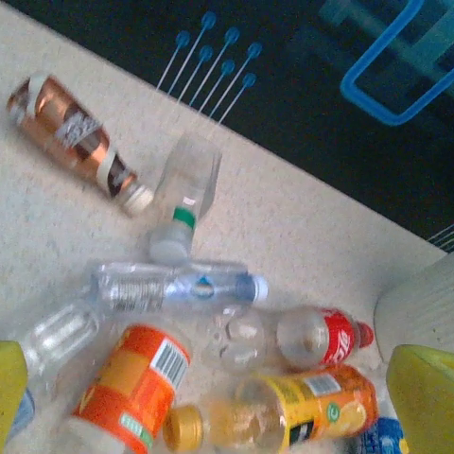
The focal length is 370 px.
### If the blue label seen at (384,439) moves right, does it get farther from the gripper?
Yes

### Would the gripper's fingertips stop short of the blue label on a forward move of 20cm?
No

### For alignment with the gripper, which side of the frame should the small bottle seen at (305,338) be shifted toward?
Left

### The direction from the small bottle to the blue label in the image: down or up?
Down

